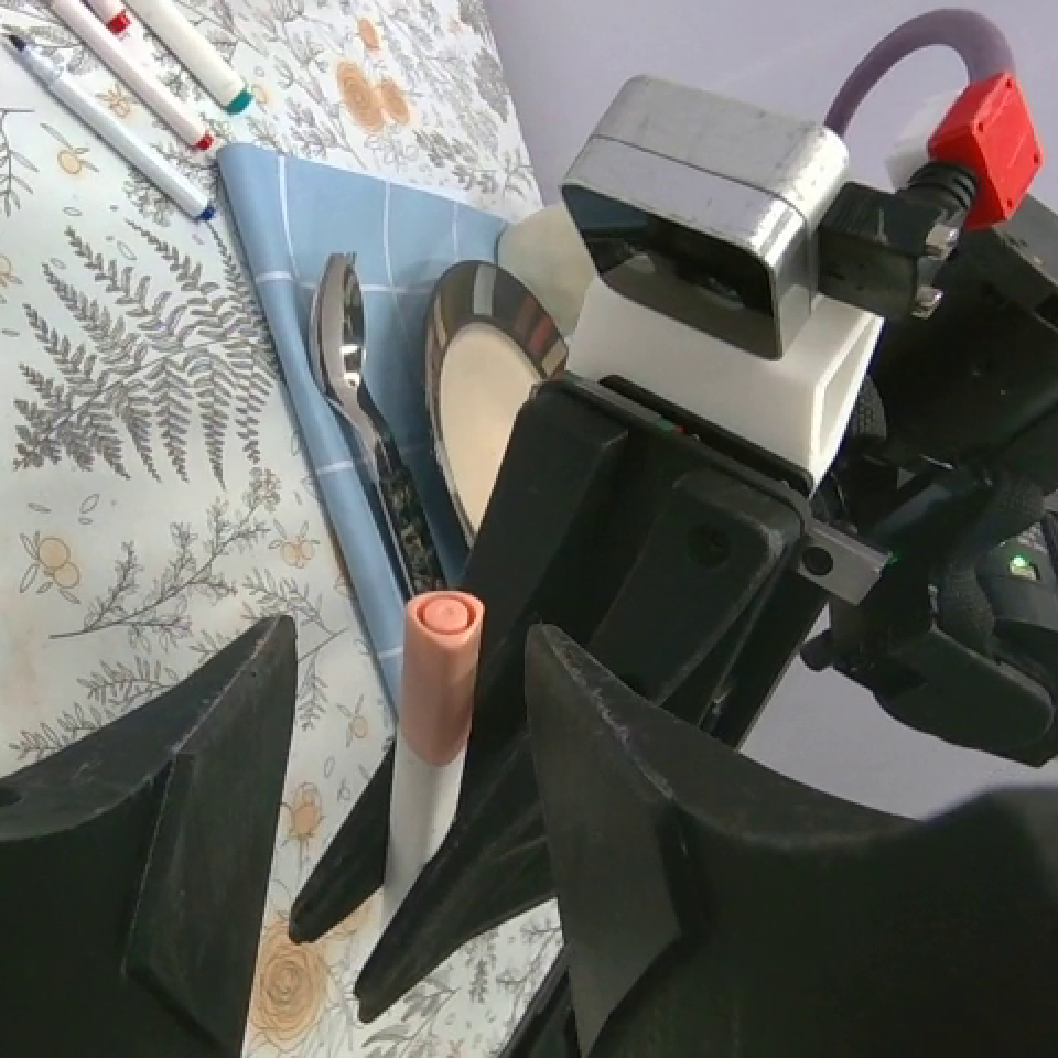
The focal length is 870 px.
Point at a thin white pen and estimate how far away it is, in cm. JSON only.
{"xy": [73, 98], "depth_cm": 29.6}
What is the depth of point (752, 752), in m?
0.751
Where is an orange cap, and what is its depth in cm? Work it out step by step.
Location: (441, 622)
Edge pixels: (404, 676), (474, 680)
Size in the image = √((474 − 404)² + (680 − 676)²) = 70 px
Real size ≈ 1.1 cm
Distance from the camera = focal length × real size / size in the image = 870 × 1.1 / 70 = 13.7 cm
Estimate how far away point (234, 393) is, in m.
0.338
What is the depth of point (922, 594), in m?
0.230
